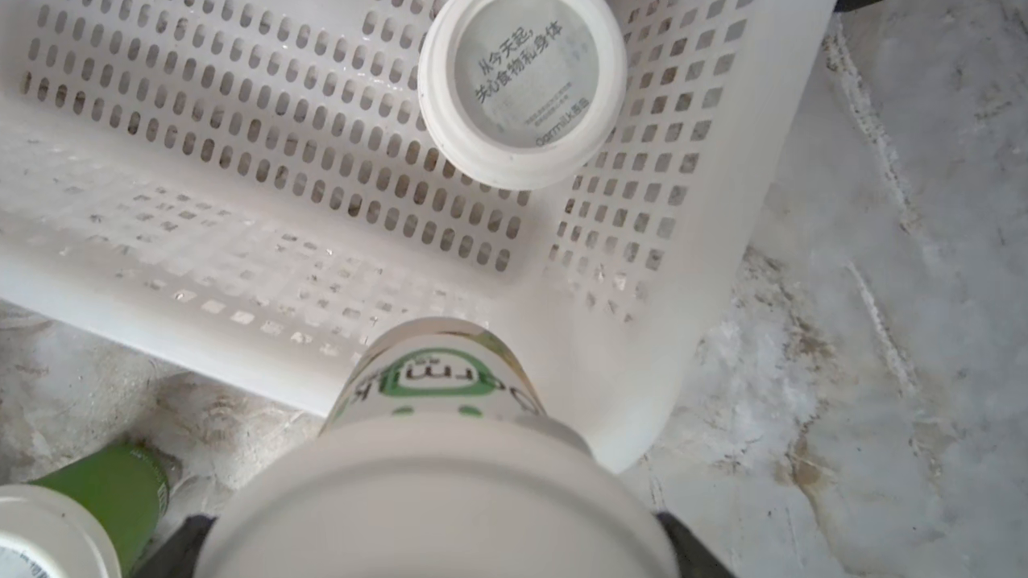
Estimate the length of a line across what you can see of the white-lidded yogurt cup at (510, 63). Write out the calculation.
Physical span ~ 6.6 cm
Edges: (447, 0), (596, 149)
Apparent span = sqrt((596 - 447)**2 + (149 - 0)**2) = 211 px
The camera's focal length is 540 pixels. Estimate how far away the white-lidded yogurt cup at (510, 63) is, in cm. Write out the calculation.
Depth = focal length * physical span / apparent span = 540 * 6.6 / 211 = 16.9 cm
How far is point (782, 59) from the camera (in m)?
0.153
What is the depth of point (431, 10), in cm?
25.6
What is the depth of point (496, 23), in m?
0.178
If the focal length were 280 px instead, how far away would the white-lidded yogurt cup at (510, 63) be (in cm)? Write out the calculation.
Depth = focal length * physical span / apparent span = 280 * 6.6 / 211 = 8.8 cm
